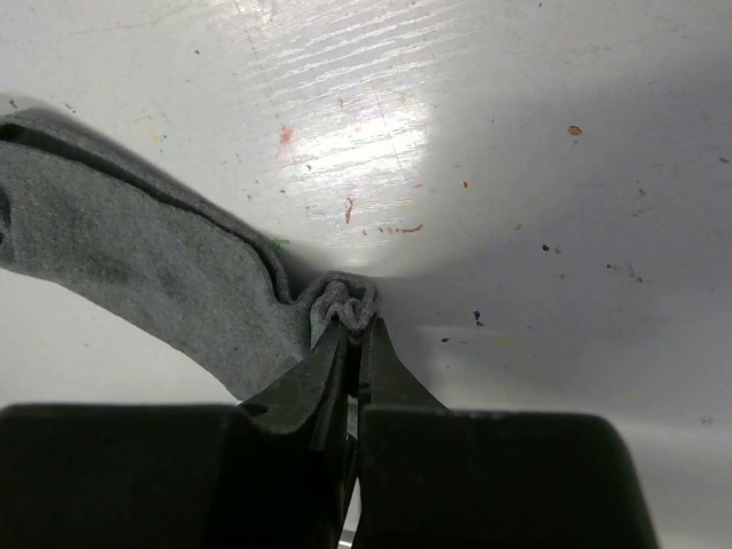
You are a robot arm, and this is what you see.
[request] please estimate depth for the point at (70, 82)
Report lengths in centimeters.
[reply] ~13.7 cm
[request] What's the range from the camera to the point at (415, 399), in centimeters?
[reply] ~8.1 cm
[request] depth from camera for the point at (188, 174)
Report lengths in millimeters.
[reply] ~144 mm
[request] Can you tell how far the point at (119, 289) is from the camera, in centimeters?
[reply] ~18.8 cm
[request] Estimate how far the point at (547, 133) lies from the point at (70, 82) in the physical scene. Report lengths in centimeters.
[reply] ~14.0 cm
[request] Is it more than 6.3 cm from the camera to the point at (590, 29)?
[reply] yes
